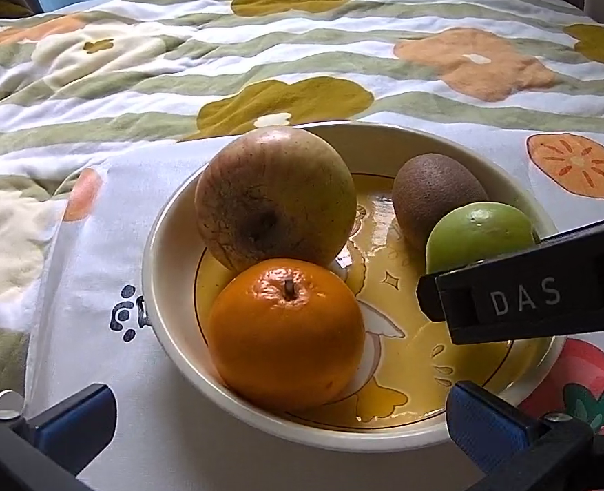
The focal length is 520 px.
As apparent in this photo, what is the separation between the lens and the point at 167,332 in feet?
0.644

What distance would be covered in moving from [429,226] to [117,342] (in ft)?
0.528

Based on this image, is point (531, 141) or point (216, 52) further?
point (216, 52)

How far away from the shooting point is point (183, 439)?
20.0cm

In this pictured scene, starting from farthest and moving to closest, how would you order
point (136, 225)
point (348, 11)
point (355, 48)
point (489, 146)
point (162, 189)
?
point (348, 11)
point (355, 48)
point (489, 146)
point (162, 189)
point (136, 225)

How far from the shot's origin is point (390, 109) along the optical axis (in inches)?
26.93

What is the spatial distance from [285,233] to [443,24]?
35.31 inches

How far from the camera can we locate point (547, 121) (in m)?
0.711

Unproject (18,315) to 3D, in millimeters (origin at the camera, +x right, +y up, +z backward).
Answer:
(-291, -70, -469)

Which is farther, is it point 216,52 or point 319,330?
point 216,52

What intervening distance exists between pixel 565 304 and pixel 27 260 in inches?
22.49

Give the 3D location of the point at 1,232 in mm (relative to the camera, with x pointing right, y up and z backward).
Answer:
(-378, 21, -568)

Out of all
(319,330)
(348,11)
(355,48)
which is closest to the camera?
(319,330)

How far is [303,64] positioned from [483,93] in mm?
292

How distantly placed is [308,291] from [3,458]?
127 millimetres

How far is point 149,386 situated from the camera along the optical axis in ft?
0.713

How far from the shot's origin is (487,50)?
0.865 m

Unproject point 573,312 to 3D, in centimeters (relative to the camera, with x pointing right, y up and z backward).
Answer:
(5.8, -1.4, -9.8)

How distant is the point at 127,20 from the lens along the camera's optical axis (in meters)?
0.995

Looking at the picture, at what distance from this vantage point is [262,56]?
2.818ft

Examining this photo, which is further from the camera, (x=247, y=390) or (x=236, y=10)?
(x=236, y=10)

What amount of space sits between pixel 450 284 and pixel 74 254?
220 millimetres

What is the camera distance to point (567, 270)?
0.323ft
